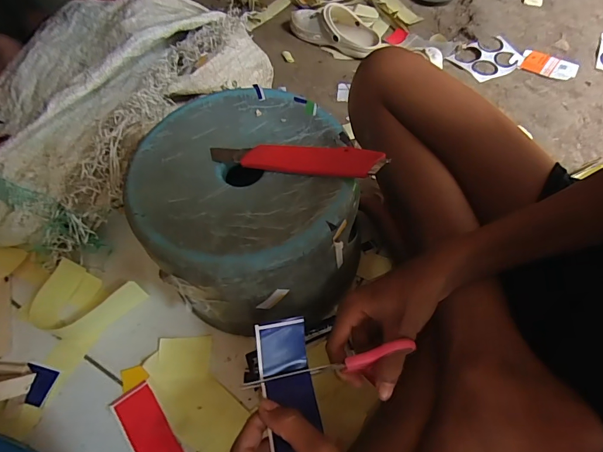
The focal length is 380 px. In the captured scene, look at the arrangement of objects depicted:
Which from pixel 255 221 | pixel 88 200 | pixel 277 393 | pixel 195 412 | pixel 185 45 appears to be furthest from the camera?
pixel 185 45

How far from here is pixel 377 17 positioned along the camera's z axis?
1004 millimetres

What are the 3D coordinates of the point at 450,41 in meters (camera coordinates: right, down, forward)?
(0.357, -0.440, 0.875)

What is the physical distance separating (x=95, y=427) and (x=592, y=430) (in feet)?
1.54

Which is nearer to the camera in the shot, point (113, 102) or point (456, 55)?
point (113, 102)

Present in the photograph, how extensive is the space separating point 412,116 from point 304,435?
356 mm

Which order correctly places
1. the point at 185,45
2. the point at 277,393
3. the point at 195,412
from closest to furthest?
1. the point at 277,393
2. the point at 195,412
3. the point at 185,45

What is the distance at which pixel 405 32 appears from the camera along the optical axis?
3.104 ft

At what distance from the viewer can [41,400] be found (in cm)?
44.4

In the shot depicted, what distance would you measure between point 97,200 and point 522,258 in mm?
492

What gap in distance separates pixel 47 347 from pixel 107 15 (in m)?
0.47

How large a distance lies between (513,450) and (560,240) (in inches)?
7.22

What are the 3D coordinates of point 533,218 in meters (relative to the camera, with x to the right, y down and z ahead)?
(0.214, -0.007, 0.332)

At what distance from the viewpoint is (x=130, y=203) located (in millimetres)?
364

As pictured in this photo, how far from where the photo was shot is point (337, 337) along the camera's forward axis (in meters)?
0.35

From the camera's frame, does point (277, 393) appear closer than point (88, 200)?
Yes

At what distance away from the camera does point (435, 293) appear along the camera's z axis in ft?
1.11

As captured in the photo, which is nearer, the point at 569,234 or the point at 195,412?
the point at 569,234

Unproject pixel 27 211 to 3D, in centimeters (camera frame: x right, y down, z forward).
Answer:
(-33.4, -1.7, 49.7)

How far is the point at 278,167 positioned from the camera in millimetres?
369

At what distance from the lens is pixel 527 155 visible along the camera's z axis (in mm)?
402

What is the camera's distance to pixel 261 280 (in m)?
0.34

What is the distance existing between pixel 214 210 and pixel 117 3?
1.446 ft
